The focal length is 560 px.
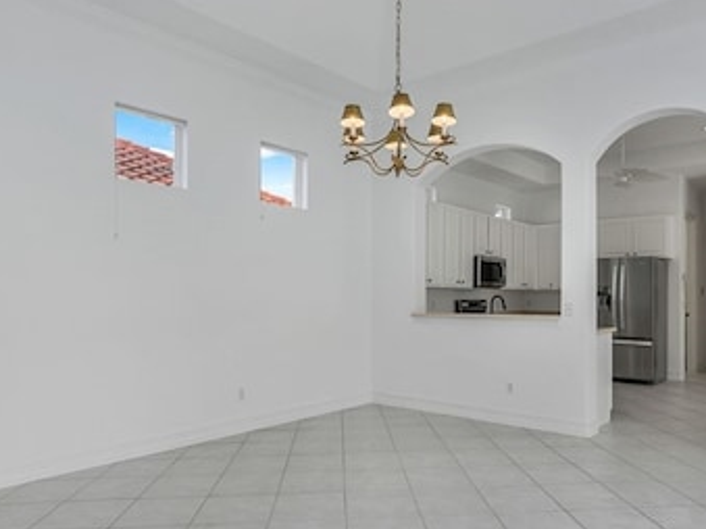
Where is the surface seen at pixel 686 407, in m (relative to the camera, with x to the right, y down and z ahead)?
(3.63, 1.56, 5.75)

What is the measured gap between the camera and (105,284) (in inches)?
167

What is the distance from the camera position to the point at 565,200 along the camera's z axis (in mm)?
4831

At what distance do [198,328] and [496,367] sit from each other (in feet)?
8.94

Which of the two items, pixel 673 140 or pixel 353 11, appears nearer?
pixel 353 11

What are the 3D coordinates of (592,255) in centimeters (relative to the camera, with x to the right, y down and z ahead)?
(208, -7, 469)

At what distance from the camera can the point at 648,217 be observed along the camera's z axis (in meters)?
8.24

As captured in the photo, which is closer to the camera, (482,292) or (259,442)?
(259,442)

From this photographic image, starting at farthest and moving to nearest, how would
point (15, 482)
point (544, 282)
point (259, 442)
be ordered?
point (544, 282) > point (259, 442) > point (15, 482)

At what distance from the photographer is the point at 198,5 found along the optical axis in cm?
421

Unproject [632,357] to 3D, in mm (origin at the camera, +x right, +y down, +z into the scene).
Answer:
(3983, 1326, 7616)

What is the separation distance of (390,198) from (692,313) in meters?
5.86

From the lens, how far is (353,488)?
3.47 metres

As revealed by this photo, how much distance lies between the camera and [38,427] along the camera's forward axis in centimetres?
386

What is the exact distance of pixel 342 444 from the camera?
4506mm

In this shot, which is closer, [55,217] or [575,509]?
[575,509]

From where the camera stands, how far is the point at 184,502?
10.9 ft

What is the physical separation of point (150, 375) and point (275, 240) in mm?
1667

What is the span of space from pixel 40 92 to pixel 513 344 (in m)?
4.21

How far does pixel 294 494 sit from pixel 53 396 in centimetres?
184

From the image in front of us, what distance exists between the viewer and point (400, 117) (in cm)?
338

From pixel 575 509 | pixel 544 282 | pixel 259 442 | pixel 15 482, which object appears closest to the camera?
pixel 575 509

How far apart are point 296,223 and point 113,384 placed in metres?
2.22
